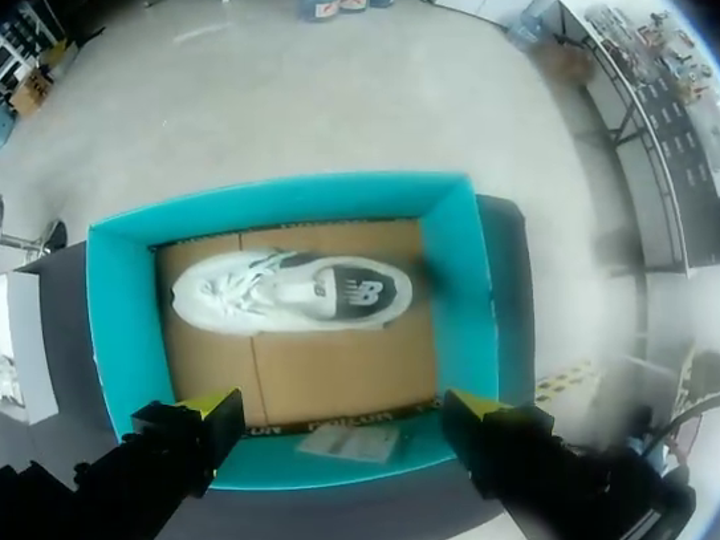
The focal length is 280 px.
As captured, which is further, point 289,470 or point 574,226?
point 574,226

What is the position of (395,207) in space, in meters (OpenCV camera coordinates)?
(0.044, -0.077, 0.336)

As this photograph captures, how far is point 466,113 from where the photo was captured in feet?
4.526

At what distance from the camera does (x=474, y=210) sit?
258 mm

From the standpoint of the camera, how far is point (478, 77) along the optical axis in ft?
4.733

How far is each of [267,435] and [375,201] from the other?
1.065 ft

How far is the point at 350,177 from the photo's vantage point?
23.6cm

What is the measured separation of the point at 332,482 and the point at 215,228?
315mm

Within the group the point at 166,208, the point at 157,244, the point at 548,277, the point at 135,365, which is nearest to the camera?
the point at 166,208

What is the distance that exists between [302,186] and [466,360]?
25.8 centimetres

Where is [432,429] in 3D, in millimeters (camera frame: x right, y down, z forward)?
(91, 191, 293)

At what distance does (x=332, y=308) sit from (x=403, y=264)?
145 mm

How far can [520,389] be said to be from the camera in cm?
41.3

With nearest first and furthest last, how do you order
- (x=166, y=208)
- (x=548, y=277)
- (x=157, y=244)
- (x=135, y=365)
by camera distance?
(x=166, y=208), (x=135, y=365), (x=157, y=244), (x=548, y=277)

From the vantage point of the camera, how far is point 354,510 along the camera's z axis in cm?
34.7

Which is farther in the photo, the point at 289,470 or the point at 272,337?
the point at 272,337

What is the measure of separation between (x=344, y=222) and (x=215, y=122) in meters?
1.231

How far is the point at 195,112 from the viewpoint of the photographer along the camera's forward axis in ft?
3.662

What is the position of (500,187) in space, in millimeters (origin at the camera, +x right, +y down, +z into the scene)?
(776, -462, 1363)

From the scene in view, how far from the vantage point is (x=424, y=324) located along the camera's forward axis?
1.266 ft

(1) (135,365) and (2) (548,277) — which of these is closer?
(1) (135,365)

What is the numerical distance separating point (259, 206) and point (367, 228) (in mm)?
162

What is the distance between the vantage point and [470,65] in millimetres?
1446
